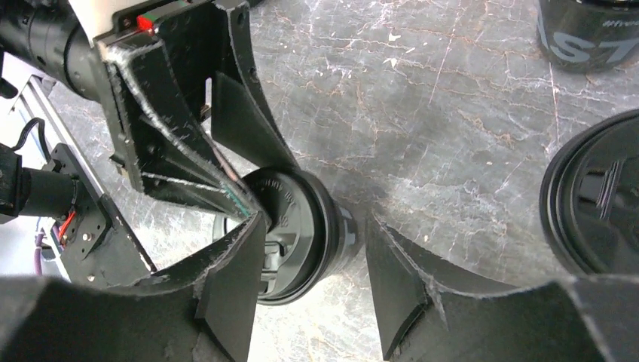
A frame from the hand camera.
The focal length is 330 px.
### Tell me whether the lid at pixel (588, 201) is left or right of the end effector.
Right, that's it.

